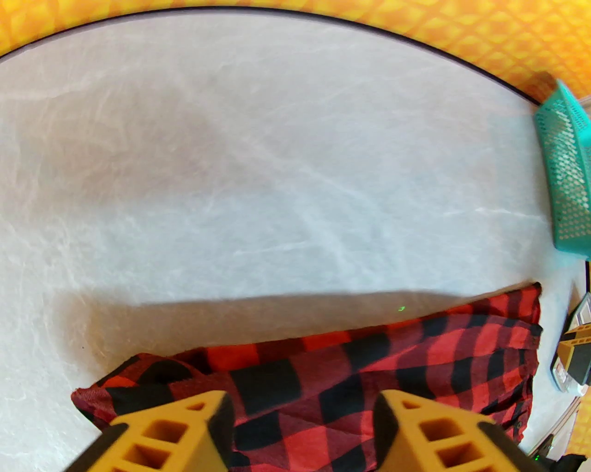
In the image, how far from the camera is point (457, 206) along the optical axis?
1.010 ft

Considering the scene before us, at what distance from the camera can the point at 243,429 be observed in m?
0.21

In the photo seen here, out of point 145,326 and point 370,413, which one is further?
point 370,413

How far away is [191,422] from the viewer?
6.6 centimetres

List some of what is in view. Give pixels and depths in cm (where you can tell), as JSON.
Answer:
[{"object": "shirt", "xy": [369, 364], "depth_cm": 22.8}, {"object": "basket", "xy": [566, 171]}]

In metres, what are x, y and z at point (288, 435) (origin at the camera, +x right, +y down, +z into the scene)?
(-0.006, 0.156, 0.216)

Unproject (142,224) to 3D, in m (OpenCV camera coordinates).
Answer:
(-0.114, -0.015, 0.211)

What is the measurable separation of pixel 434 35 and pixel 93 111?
0.43 meters

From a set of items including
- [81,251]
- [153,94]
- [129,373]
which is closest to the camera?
[129,373]

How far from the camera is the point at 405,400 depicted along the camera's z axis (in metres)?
0.08

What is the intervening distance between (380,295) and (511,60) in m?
0.47

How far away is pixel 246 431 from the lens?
206 millimetres

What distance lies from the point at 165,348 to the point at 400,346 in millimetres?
189

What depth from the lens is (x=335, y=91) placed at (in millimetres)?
274

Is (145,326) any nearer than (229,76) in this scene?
Yes

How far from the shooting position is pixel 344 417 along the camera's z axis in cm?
23.5

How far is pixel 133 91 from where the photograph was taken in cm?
21.5

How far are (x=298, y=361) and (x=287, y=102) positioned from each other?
215 millimetres
